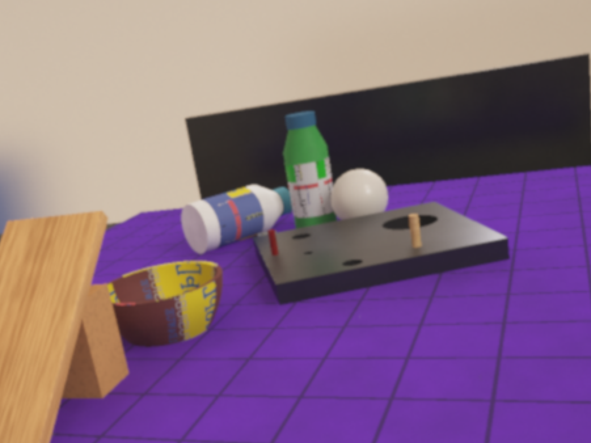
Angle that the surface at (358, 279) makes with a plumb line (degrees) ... 0
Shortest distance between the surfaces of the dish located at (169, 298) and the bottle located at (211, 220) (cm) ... 15
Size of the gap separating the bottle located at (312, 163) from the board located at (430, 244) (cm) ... 5
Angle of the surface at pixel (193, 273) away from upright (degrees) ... 12
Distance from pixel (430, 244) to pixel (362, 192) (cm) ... 15
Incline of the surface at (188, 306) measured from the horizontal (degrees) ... 77
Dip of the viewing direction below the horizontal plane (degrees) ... 13
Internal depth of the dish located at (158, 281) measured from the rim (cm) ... 4
